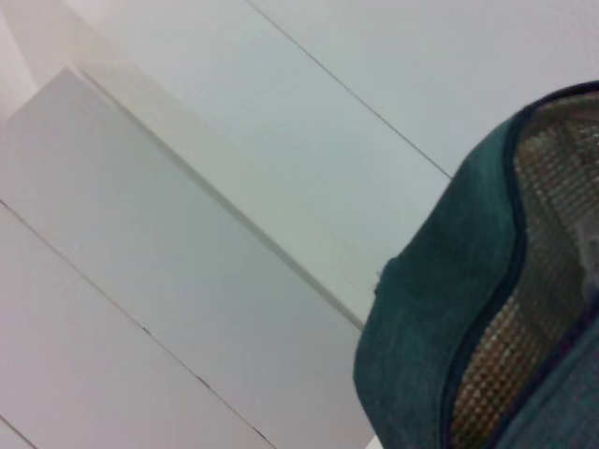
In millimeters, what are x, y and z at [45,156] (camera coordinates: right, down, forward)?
(-657, -178, 1442)

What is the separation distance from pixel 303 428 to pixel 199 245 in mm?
513

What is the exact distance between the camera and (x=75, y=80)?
1470mm

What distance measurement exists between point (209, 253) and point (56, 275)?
1.226ft

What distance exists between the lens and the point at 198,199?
1.44 metres

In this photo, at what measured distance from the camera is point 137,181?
1441mm

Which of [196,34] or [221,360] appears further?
[221,360]

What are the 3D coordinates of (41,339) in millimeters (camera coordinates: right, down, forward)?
(-637, 270, 1380)

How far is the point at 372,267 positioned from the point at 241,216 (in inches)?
19.43

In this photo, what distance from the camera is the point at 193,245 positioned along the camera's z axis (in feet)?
4.67

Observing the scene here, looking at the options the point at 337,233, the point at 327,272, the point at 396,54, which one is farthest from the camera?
the point at 327,272

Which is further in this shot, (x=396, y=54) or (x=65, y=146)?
(x=65, y=146)

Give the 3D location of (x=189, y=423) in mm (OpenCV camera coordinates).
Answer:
(-277, 469, 1362)

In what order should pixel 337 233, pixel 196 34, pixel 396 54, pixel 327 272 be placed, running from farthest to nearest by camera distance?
pixel 327 272
pixel 337 233
pixel 196 34
pixel 396 54

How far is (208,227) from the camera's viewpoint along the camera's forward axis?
1.43 m

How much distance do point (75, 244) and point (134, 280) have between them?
17.2cm

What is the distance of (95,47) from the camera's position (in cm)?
123.6

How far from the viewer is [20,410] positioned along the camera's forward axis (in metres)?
1.35

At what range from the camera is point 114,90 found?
4.513ft

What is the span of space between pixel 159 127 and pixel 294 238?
0.43 meters

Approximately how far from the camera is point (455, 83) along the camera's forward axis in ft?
1.80

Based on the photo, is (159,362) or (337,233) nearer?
(337,233)

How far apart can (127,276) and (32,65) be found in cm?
76.6
